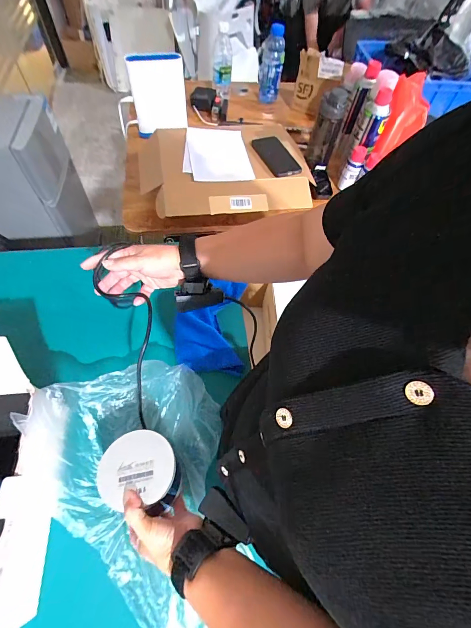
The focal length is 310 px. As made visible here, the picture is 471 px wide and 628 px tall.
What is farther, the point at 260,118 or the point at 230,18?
the point at 230,18

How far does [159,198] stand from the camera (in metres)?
0.716

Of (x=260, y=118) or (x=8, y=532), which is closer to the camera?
(x=8, y=532)

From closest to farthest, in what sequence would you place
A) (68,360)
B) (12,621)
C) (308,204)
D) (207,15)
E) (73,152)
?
(12,621) < (68,360) < (308,204) < (207,15) < (73,152)

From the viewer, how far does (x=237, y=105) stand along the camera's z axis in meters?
1.075

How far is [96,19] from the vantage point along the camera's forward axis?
1.609 metres

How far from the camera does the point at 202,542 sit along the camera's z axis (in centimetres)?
33.3

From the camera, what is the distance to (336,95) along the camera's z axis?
0.774 metres

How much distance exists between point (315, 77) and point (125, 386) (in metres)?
1.118

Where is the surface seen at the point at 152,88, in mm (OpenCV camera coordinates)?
(-230, -627, 866)

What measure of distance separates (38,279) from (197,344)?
14.35 inches

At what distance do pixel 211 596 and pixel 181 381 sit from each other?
0.295 m

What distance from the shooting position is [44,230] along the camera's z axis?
1.157 m

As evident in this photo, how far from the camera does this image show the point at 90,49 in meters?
1.732

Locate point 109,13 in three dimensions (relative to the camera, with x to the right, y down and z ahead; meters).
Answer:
(-0.628, -1.499, 1.555)

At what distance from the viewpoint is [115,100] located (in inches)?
74.62

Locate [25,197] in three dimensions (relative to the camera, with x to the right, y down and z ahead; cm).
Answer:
(-70.1, -38.9, 104.1)

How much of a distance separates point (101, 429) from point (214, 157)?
0.651 m

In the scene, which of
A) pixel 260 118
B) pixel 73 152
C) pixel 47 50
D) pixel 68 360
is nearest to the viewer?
pixel 68 360

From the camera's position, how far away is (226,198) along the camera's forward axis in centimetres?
75.8

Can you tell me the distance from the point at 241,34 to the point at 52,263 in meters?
1.709

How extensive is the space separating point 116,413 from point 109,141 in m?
1.742

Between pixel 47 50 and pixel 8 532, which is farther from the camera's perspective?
pixel 47 50
